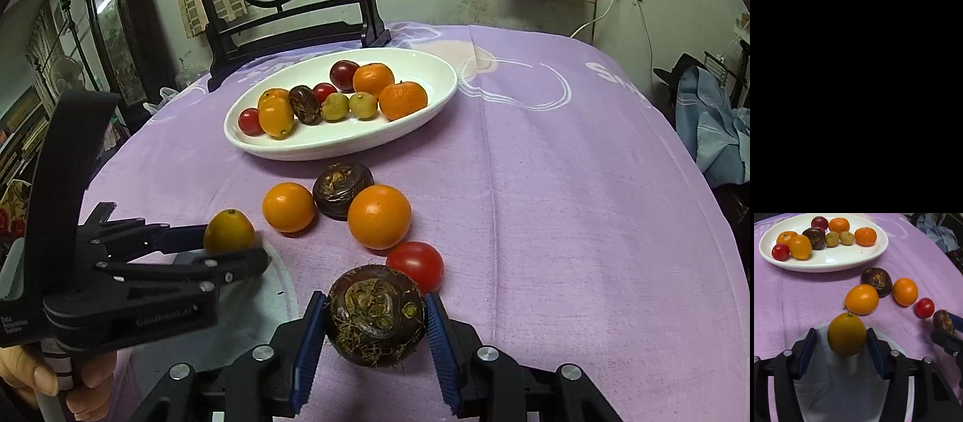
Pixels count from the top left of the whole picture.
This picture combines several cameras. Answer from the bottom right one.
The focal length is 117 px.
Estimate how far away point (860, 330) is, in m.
0.097
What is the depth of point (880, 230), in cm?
20.9
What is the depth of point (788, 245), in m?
0.151
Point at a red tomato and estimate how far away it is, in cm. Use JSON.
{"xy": [925, 308], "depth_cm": 12.9}
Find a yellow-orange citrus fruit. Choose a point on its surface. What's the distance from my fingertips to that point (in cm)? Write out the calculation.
Where the fingertips would meet: at (841, 332), depth: about 13.1 cm
Yellow-orange citrus fruit: at (846, 334), depth: about 9.2 cm
Forward = object depth - fingertip depth = 9.2 - 13.1 = -3.9 cm
Right of the fingertips: about 0.5 cm
Down from the fingertips: about -0.9 cm
Straight-line distance = sqrt(forward^2 + right^2 + down^2) = sqrt((-3.9)^2 + 0.5^2 + (-0.9)^2) = 4.0 cm
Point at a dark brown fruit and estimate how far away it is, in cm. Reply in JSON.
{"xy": [877, 282], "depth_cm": 14.2}
